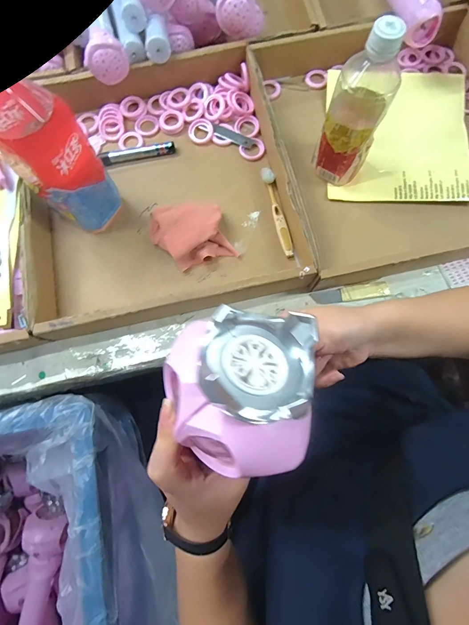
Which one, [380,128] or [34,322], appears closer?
[34,322]

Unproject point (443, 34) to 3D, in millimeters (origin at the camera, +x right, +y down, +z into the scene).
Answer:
(333, -443, 502)

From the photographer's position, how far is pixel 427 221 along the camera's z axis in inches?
16.95

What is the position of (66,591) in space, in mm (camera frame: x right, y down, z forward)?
(-197, 329, 372)

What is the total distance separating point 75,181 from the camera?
360mm

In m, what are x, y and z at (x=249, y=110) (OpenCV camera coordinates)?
(0.023, -0.311, 0.487)

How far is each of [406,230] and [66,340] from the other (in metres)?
0.474

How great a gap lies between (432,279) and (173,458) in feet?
1.335

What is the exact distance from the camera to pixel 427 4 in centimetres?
42.2

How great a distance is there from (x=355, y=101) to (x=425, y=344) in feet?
1.028

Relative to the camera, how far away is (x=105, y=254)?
44.5 centimetres

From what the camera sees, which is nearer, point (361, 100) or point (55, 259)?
point (361, 100)

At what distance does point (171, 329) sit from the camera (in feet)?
1.372

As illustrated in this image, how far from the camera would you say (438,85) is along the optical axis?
492 millimetres

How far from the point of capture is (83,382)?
40.7 centimetres

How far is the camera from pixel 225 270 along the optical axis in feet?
1.421

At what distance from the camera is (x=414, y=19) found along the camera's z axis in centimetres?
43.5

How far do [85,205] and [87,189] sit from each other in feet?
0.069

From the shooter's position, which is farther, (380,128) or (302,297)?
(380,128)

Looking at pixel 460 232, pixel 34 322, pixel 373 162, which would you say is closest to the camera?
pixel 34 322

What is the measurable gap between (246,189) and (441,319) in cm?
30.6

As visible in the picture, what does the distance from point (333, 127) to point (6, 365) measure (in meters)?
0.509

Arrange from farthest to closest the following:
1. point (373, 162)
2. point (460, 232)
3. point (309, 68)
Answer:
point (309, 68) → point (373, 162) → point (460, 232)
